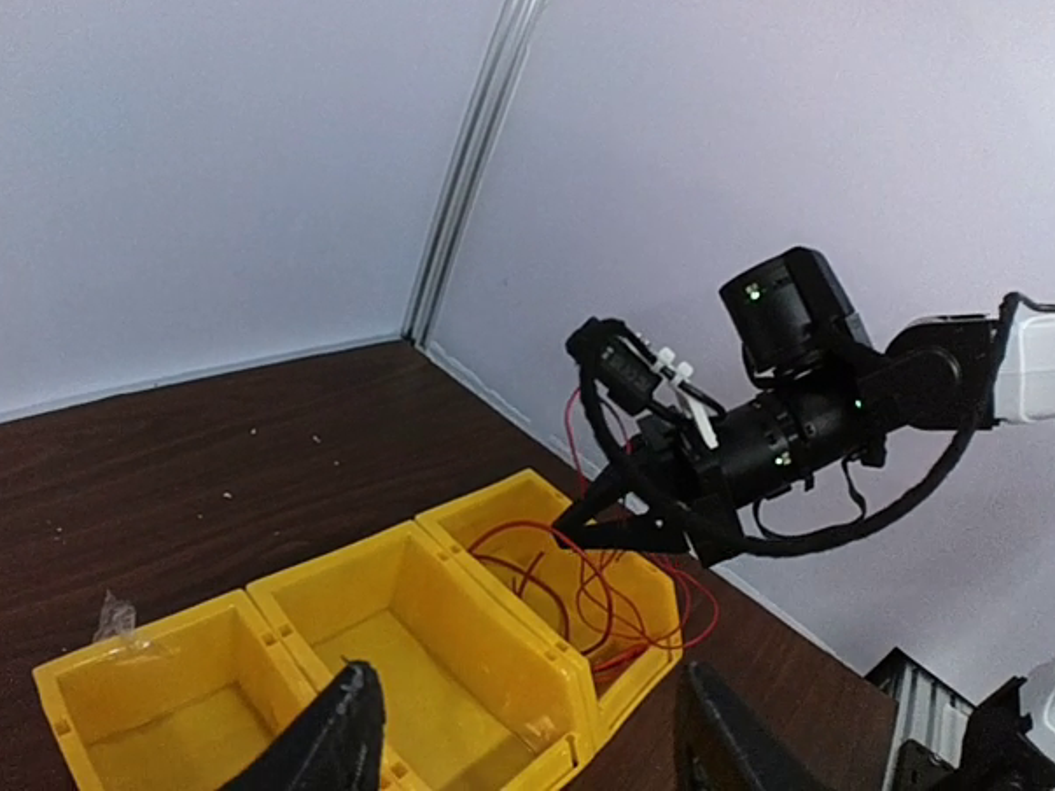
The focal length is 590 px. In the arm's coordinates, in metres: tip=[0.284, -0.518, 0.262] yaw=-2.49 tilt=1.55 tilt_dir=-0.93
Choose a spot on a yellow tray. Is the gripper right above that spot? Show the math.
Yellow tray: pixel (485, 707)
Going straight down, the gripper lands: below the image
Offset right in the image ≈ 0.051 m
Offset up in the image ≈ 0.153 m
Image right, in the arm's axes = (cos(yaw), sin(yaw)) = (cos(-2.49), sin(-2.49)) = (-0.795, -0.606)
Image up, in the arm's axes = (-sin(yaw), cos(yaw)) = (0.606, -0.795)
Move = offset right * image right + offset up * image up = 0.051 * (-0.795, -0.606) + 0.153 * (0.606, -0.795) = (0.052, -0.153) m
New position = tip + move = (0.284, -0.518) + (0.052, -0.153) = (0.336, -0.671) m
Distance to move = sqrt(0.052^2 + (-0.153)^2) = 0.162 m
Lined up (within 0.02 m)? 0.162 >= 0.02, so no
